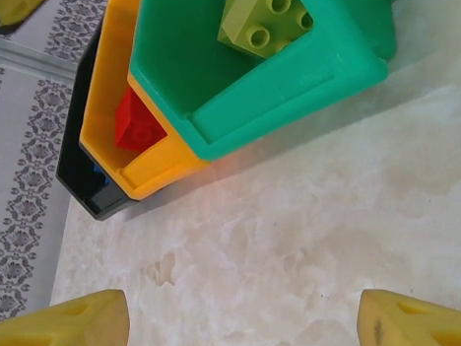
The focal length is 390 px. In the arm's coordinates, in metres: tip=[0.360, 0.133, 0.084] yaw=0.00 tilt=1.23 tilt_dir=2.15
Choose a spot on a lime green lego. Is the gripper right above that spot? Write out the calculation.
Lime green lego: pixel (266, 16)
Spot straight below the gripper: (425, 319)
Offset right in the image ≈ -0.010 m
Offset up in the image ≈ 0.116 m
Image right, in the arm's axes = (cos(yaw), sin(yaw)) = (cos(0.00), sin(0.00)) = (1.000, 0.000)
Image up, in the arm's axes = (-sin(yaw), cos(yaw)) = (0.000, 1.000)
Move = offset right × image right + offset up × image up = -0.010 × (1.000, 0.000) + 0.116 × (0.000, 1.000) = (-0.010, 0.116) m
New position = tip + move = (0.360, 0.133) + (-0.010, 0.116) = (0.350, 0.249) m
Length of the move = √((-0.010)² + 0.116²) = 0.116 m
Lined up (within 0.02 m)? 0.116 ≥ 0.02, so no
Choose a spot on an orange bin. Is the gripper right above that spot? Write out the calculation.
Orange bin: pixel (141, 173)
Spot straight below the gripper: (425, 319)
Offset right in the image ≈ -0.176 m
Offset up in the image ≈ 0.110 m
Image right, in the arm's axes = (cos(yaw), sin(yaw)) = (cos(0.00), sin(0.00)) = (1.000, 0.000)
Image up, in the arm's axes = (-sin(yaw), cos(yaw)) = (0.000, 1.000)
Move = offset right × image right + offset up × image up = -0.176 × (1.000, 0.000) + 0.110 × (0.000, 1.000) = (-0.176, 0.110) m
New position = tip + move = (0.360, 0.133) + (-0.176, 0.110) = (0.184, 0.243) m
Length of the move = √((-0.176)² + 0.110²) = 0.208 m
Lined up (within 0.02 m)? 0.208 ≥ 0.02, so no
